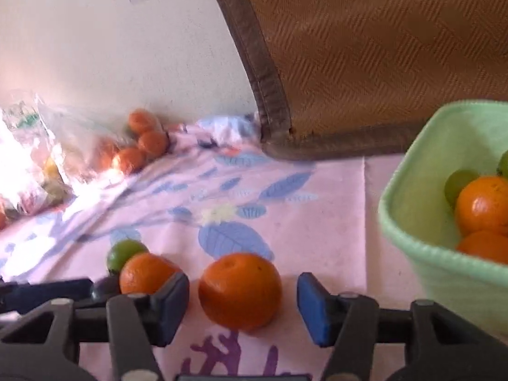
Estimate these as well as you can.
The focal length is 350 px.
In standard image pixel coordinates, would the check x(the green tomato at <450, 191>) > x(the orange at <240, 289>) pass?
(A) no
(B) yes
B

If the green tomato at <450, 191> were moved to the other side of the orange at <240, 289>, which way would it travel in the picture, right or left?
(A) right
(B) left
B

